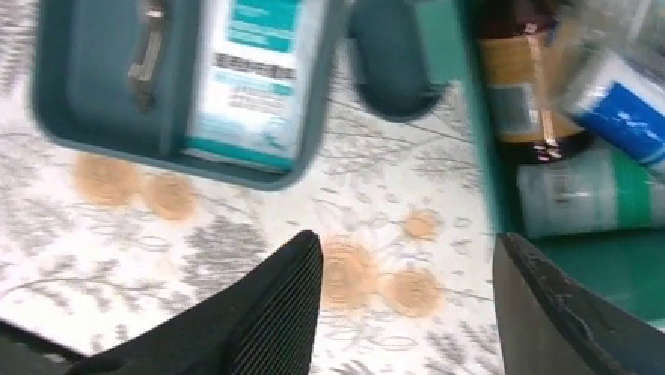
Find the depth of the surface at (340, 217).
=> Approximately 14.1 in
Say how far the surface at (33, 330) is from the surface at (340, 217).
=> Approximately 8.2 in
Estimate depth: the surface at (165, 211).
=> Approximately 15.2 in
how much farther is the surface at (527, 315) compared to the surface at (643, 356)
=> Approximately 1.2 in
